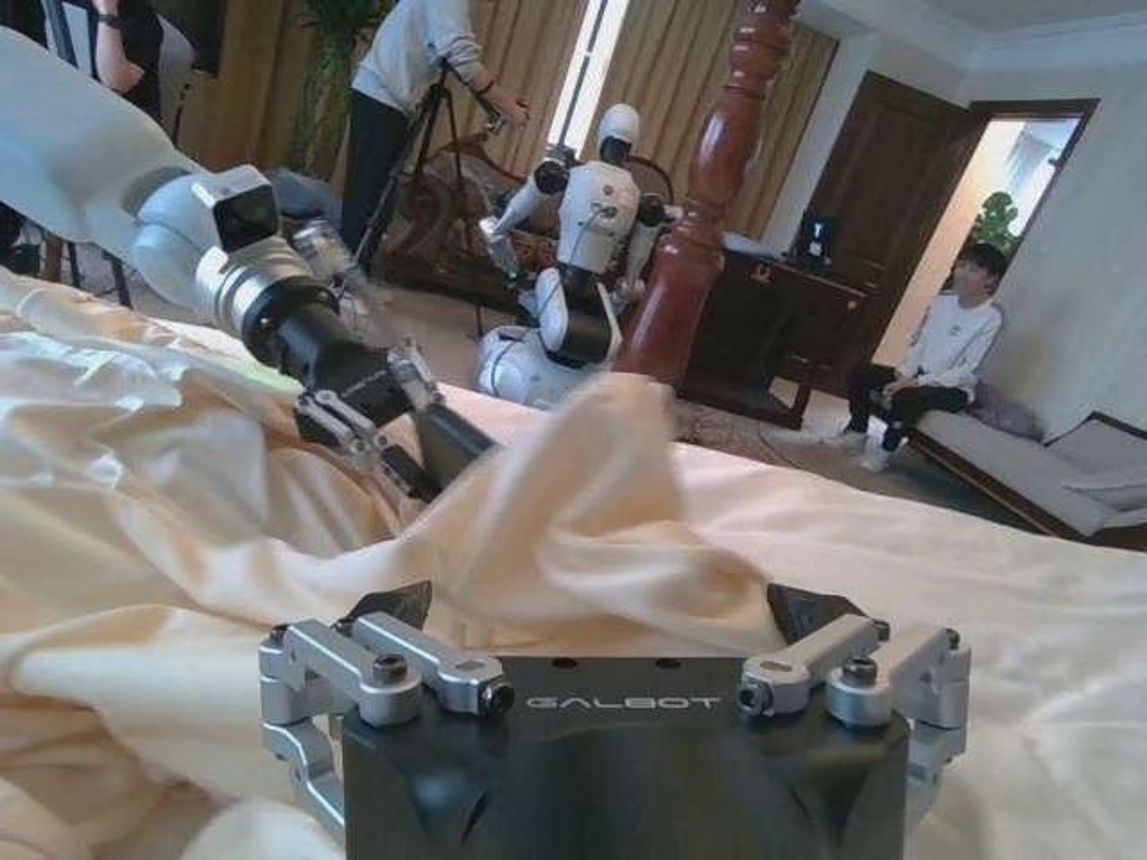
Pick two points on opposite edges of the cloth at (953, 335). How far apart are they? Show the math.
Actual size ≈ 39.0 cm
Endpoints: (935, 383), (964, 308)
Size in the image = √((964 - 935)² + (383 - 308)²) = 80 px
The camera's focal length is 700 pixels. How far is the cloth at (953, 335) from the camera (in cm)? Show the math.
Distance = focal length · actual size / size in the image = 700 · 39.0 / 80 = 341.2 cm
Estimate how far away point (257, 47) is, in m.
4.225
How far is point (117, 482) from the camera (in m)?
0.405
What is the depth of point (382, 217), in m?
3.069
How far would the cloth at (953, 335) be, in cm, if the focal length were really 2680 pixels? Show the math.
Distance = focal length · actual size / size in the image = 2680 · 39.0 / 80 = 1306.5 cm
